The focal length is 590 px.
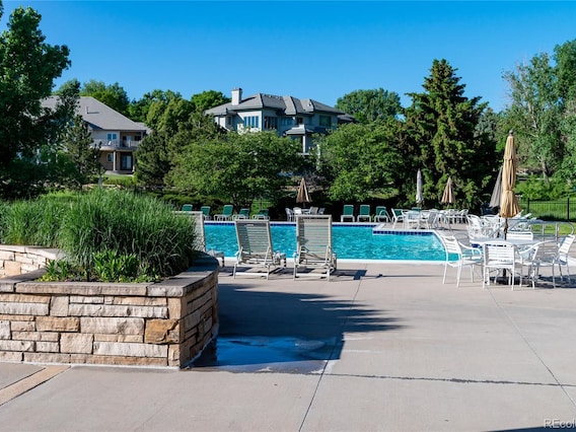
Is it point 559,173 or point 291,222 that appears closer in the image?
point 291,222

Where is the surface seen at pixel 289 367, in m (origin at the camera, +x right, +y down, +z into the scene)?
(0.01, 1.36, 5.30)

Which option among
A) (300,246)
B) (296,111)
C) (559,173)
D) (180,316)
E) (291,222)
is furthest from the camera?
(296,111)

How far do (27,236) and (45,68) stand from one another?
8733 mm

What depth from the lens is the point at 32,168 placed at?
15.9m

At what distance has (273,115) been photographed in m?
61.1

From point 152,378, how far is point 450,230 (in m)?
20.9

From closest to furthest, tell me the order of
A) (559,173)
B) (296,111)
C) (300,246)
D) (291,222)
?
1. (300,246)
2. (291,222)
3. (559,173)
4. (296,111)

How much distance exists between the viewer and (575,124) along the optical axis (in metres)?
40.9

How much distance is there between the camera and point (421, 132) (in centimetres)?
3291

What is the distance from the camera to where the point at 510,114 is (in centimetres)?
5245

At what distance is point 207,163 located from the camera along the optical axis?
1211 inches

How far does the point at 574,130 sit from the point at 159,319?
40.7m

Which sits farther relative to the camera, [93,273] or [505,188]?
[505,188]

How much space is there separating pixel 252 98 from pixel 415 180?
32.6 metres

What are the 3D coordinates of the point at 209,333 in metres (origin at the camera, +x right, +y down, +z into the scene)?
(-0.82, 1.23, 6.21)

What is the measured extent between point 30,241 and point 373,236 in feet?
54.6

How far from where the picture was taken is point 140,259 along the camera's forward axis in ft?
19.7

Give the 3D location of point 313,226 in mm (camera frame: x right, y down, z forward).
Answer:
(460, 189, 10557)

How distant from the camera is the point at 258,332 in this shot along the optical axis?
6.68 meters

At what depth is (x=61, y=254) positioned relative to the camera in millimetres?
6842

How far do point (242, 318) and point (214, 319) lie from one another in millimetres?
865
